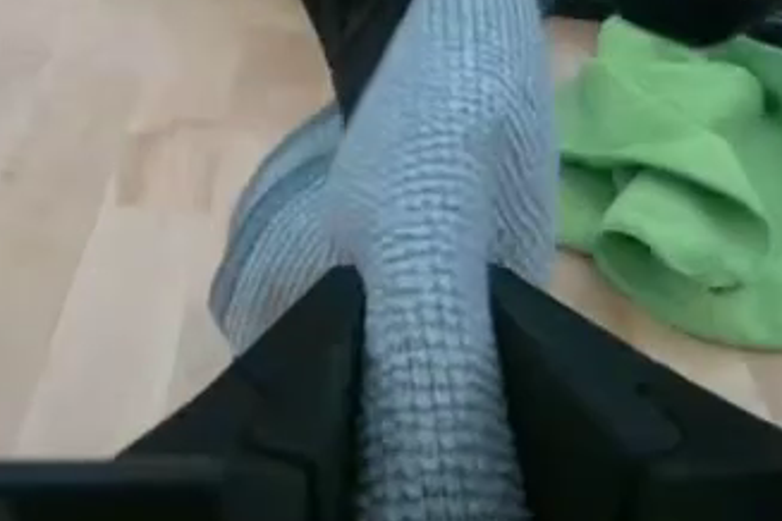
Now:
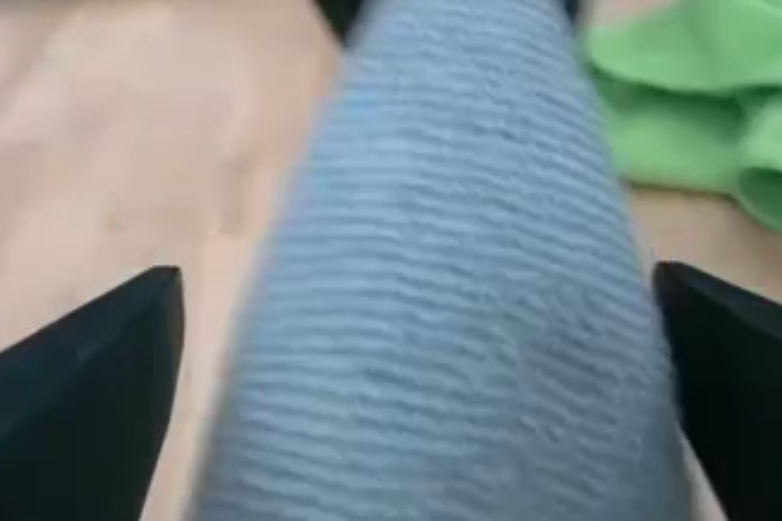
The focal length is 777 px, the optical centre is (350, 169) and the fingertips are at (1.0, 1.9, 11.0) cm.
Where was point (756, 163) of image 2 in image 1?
[617, 228]
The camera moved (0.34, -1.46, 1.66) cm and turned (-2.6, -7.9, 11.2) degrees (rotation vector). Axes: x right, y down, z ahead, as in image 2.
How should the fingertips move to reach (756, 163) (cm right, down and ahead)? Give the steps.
In image 1: (617, 228)
Lens distortion: small
With the camera's turn undone = (617, 228) rotated by (2.6, 7.9, -11.2) degrees = (746, 128)
Shift in y = 128 - 163 = -35 px
Pixels from centre = 128 - 169 = -41 px
Depth = (focal length * move down - pixels from centre * move ahead) / shift = (777 * (-1.46) - (-41) * 1.66) / (-35) = (-1134.42 - (-68.06)) / (-35) = -1066.36 / (-35) = 30.5 cm
Right of the camera: about 16.1 cm
Down from the camera: about -0.2 cm
Offset = (right, down, depth) - fingertips = (16.1, -0.2, 30.5) - (1.0, 1.9, 11.0) = (15.1, -2.1, 19.5) cm
Between the fingers? no
